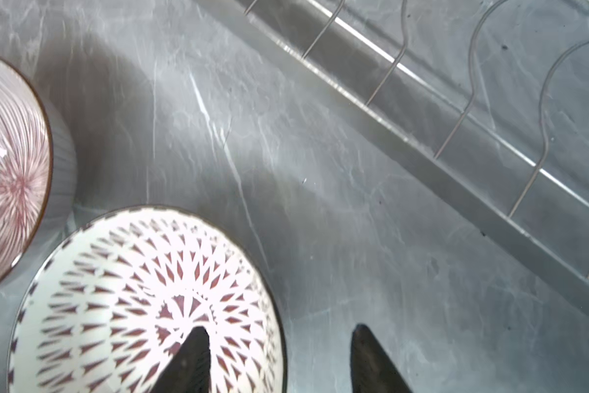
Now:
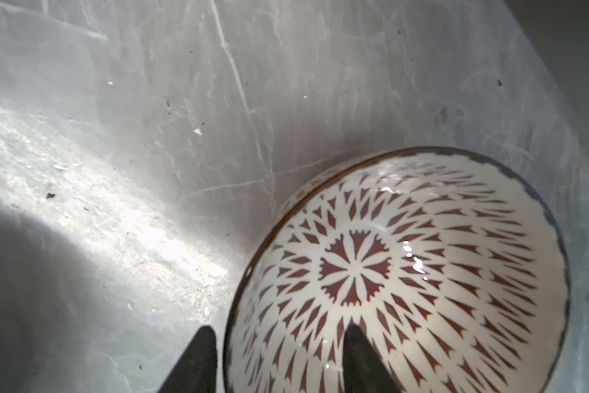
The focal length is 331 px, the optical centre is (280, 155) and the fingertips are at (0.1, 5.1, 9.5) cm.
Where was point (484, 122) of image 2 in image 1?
[478, 269]
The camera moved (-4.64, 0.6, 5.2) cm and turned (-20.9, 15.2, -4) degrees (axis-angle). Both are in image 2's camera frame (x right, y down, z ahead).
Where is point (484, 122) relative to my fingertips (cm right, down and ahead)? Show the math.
In image 1: (478, 269)
Lens distortion: small
Corrected for the turn = (478, 269) rotated by (20.9, -15.2, 4) degrees = (362, 147)
Parallax in x = 362 − 484 = -122 px
Pixels from centre = 362 − 280 = 82 px
Depth = (focal length × move right − pixels from centre × move ahead) / parallax = (331 × (-4.64) − 82 × 5.2) / (-122) = (-1535.84 − 426.4) / (-122) = -1962.24 / (-122) = 16.1 cm
Right of the camera = (x − centre x) × depth / focal length = (484 − 280) × 16.1 / 331 = 9.9 cm
Down from the camera = (y − centre y) × depth / focal length = (122 − 155) × 16.1 / 331 = -1.6 cm
Offset = (right, down, depth) − fingertips = (9.9, -1.6, 16.1) − (0.1, 5.1, 9.5) = (9.8, -6.7, 6.6) cm
Between the fingers? no
